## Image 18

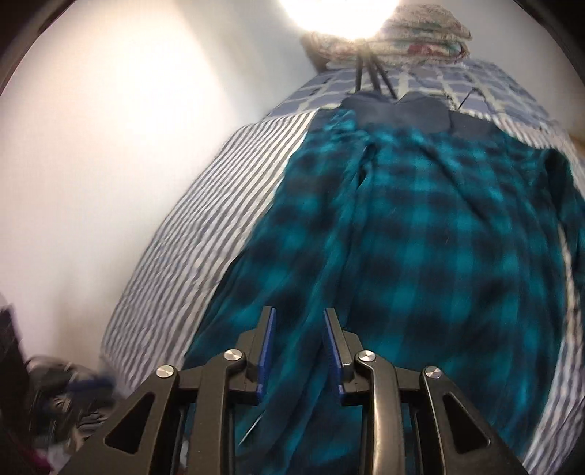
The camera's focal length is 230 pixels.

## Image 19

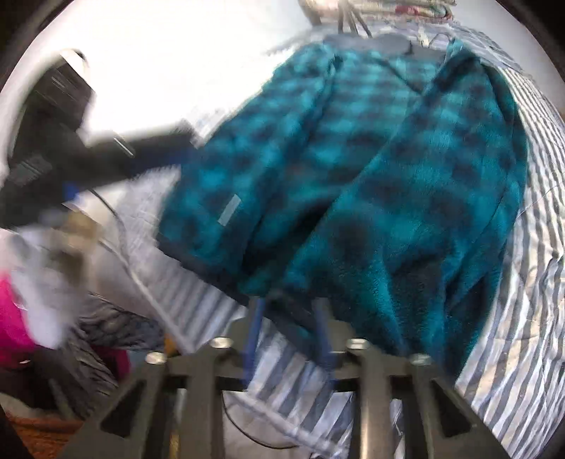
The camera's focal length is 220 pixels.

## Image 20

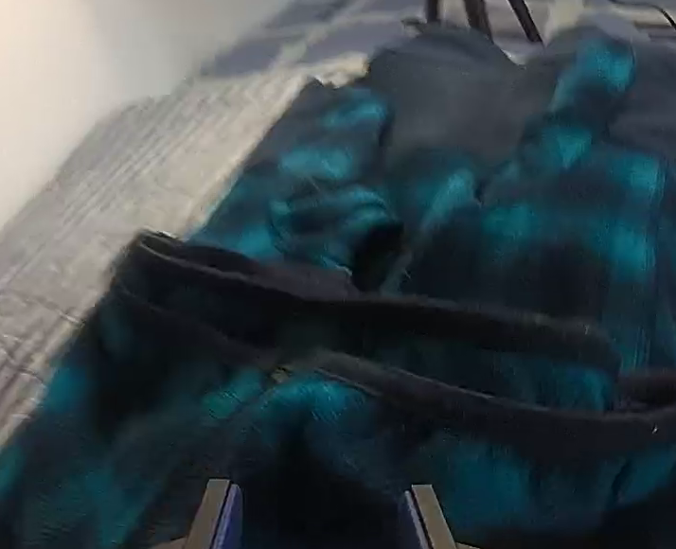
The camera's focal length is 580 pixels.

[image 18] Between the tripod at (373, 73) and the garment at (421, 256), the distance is 45.8 cm.
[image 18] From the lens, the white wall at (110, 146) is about 33.5 cm away.
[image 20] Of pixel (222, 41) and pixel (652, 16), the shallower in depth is pixel (652, 16).
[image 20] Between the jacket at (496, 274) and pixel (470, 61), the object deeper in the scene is pixel (470, 61).
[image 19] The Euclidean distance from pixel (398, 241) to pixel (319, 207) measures 7.2 cm.
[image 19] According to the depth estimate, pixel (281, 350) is 15.8 cm from the camera.
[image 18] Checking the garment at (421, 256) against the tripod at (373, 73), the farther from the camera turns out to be the tripod.
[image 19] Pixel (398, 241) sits 12.6 cm from the camera.
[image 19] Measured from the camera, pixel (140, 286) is 27.4 cm away.
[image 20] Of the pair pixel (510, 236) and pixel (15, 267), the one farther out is pixel (15, 267).
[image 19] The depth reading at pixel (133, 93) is 38.7 cm.
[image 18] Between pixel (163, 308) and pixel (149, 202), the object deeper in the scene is pixel (149, 202).
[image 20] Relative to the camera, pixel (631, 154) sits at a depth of 24.9 cm.
